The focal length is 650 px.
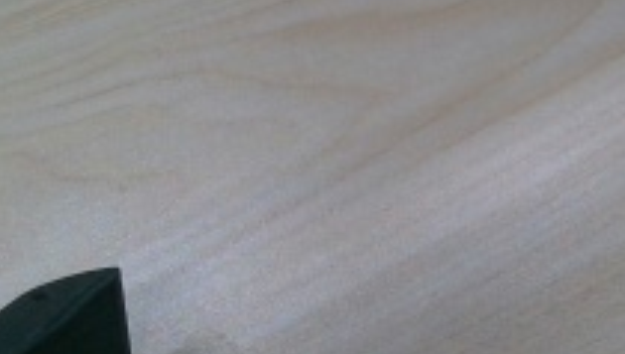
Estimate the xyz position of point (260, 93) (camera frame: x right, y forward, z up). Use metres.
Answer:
(-0.012, 0.167, 0.020)

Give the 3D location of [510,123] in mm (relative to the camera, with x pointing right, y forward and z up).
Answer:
(48, 154, 13)

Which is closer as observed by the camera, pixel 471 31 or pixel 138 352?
pixel 138 352

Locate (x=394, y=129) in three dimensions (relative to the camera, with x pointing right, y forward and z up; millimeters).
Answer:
(20, 157, 11)

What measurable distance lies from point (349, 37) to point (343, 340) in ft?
0.269

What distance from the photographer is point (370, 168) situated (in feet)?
0.499

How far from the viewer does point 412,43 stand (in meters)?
0.171

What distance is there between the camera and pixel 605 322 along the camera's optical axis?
0.127m

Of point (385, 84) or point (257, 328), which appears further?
point (385, 84)

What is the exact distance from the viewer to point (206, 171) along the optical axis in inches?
6.16

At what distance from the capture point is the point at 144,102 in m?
0.169

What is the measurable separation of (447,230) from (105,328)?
78mm

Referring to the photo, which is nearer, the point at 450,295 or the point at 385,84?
the point at 450,295

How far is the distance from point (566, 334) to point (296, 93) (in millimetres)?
86

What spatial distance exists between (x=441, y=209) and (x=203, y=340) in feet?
0.194

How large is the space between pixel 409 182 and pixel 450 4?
0.057m

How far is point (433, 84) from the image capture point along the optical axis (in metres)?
0.163

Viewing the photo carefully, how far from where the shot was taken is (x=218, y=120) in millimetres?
164

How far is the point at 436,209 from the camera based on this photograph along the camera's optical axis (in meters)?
0.145

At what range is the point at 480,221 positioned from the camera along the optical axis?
0.466 feet

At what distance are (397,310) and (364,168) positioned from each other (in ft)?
0.118
